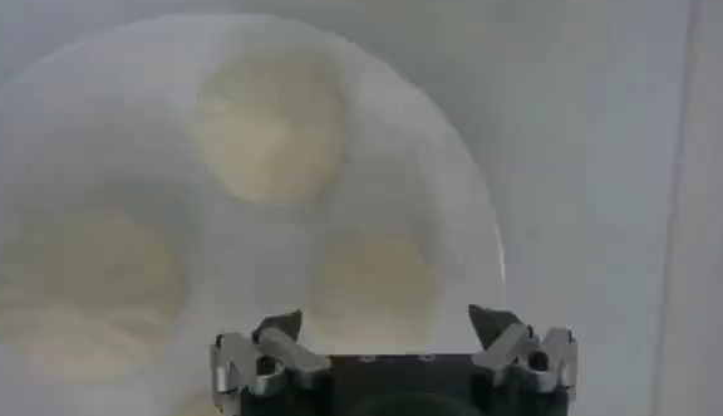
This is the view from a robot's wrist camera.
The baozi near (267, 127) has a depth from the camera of 24 cm.
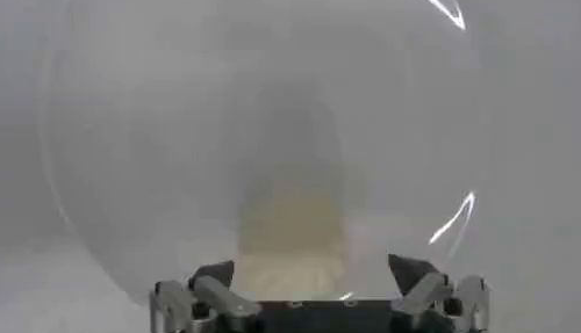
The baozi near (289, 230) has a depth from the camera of 28 cm.
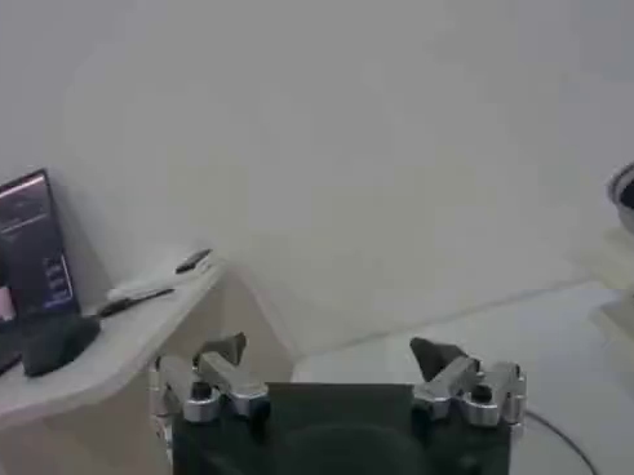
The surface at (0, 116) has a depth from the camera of 71 cm.
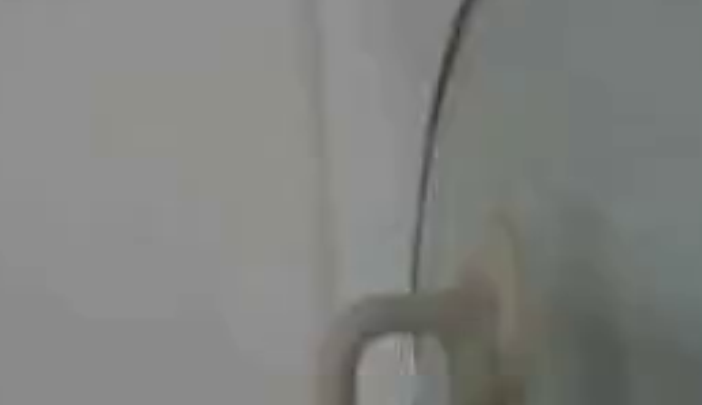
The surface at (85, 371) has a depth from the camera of 51 cm.
